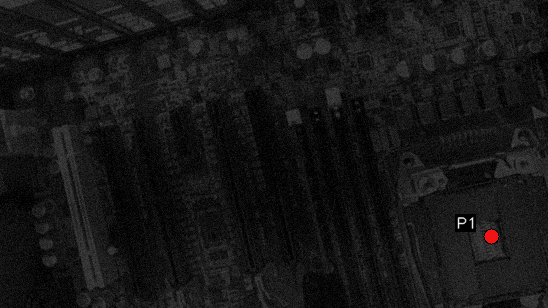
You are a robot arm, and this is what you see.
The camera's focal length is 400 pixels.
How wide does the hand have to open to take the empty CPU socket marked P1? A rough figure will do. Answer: 5 cm.
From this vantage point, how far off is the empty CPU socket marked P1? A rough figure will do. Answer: 20 cm.
